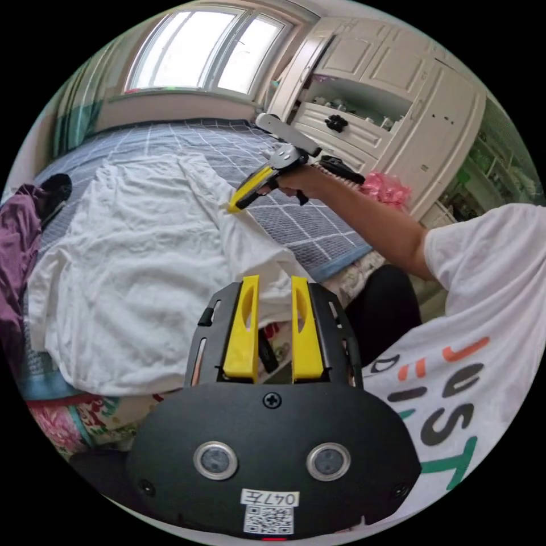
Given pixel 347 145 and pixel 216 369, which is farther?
pixel 347 145

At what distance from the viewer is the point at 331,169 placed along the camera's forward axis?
2.864 feet

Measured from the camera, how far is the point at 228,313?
0.087 m

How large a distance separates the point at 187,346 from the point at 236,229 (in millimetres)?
253

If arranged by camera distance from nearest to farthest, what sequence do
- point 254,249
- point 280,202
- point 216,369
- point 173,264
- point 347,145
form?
point 216,369 → point 173,264 → point 254,249 → point 280,202 → point 347,145

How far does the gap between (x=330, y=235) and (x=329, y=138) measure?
4.368 feet

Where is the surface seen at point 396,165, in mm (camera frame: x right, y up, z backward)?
(913, 851, -832)

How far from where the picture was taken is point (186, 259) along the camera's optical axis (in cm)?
24.5

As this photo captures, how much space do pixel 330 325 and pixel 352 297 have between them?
39.0cm

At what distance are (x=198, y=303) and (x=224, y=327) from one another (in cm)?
15.4

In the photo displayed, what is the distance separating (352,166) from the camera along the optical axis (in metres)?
1.096

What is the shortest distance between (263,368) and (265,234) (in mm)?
277

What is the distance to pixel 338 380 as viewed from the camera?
0.187ft

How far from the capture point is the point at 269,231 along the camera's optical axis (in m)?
0.410

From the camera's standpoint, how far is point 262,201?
0.506 m

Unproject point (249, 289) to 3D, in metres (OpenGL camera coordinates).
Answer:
(-0.018, -0.008, -0.105)

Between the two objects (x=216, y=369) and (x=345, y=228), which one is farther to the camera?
(x=345, y=228)

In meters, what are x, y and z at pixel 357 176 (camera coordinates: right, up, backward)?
(0.562, 0.700, -0.901)

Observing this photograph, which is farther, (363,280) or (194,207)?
(363,280)

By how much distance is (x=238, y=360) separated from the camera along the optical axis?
6.6 centimetres

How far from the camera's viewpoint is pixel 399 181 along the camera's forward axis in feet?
2.609

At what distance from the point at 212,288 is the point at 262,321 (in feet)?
0.294

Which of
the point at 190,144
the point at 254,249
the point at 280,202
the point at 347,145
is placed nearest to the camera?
the point at 254,249
